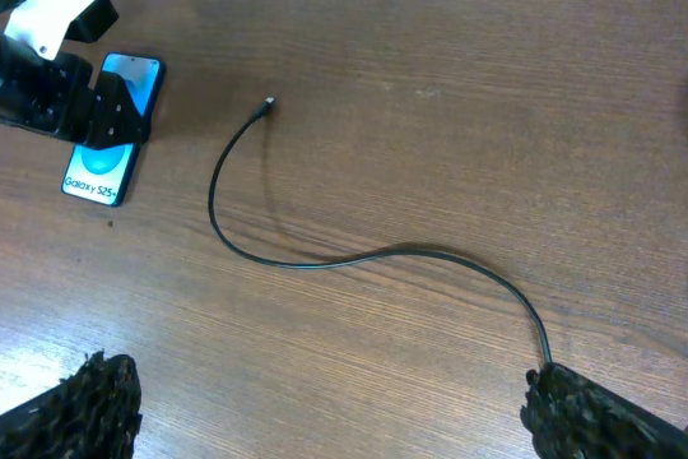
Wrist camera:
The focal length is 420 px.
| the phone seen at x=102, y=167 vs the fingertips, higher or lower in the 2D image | higher |
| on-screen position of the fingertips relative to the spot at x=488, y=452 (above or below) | above |
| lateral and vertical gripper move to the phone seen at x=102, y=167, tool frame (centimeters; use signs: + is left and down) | [24.4, 4.6] |
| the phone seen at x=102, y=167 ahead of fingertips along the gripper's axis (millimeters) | 332 |
